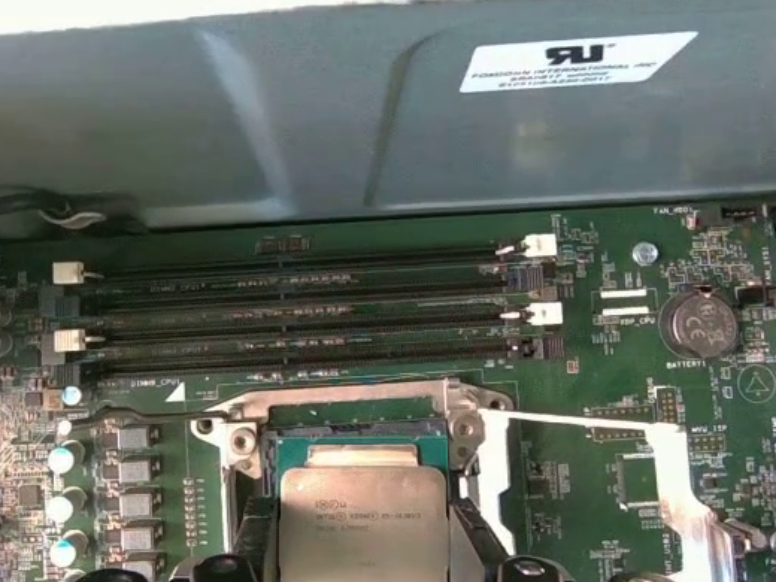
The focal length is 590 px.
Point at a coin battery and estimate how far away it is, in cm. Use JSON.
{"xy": [709, 321], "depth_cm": 18.4}
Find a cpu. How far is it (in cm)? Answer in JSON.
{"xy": [361, 539], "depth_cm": 14.7}
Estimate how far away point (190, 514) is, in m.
0.188
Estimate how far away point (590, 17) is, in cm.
7.3
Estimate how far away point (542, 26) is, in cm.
7.5
